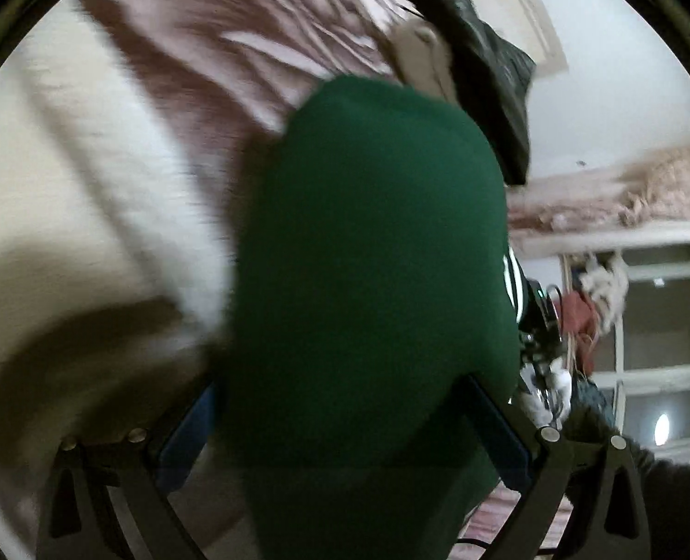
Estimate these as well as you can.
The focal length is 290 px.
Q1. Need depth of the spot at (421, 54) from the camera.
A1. 24.8 cm

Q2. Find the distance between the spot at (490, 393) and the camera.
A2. 8.4 cm

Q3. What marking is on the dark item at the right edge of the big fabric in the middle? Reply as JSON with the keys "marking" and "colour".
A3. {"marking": "stripes", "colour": "white"}

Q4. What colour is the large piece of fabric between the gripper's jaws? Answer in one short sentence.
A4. It is dark green.

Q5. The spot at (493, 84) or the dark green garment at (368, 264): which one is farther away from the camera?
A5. the spot at (493, 84)

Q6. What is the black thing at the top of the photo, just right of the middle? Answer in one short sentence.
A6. It looks like a piece of shiny black material, perhaps a bag or a garment.

